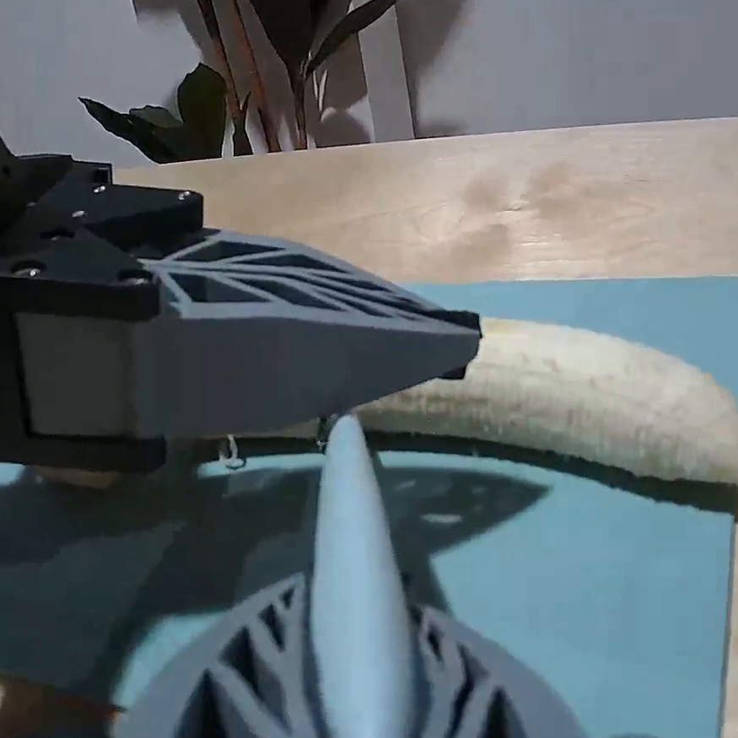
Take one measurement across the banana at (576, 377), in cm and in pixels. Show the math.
Real span ~ 2.8 cm
Edges: (562, 458), (586, 329)
Span in the image = sqrt((586 - 562)**2 + (458 - 329)**2) = 131 px
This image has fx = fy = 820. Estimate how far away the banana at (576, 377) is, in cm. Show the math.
Distance from the camera = focal length * real span / span in the image = 820 * 2.8 / 131 = 17.5 cm
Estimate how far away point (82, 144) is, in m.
2.118
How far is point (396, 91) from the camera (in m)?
1.626
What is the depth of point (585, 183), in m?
0.381
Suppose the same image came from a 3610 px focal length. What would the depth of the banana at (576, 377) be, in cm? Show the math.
Distance from the camera = focal length * real span / span in the image = 3610 * 2.8 / 131 = 77.2 cm
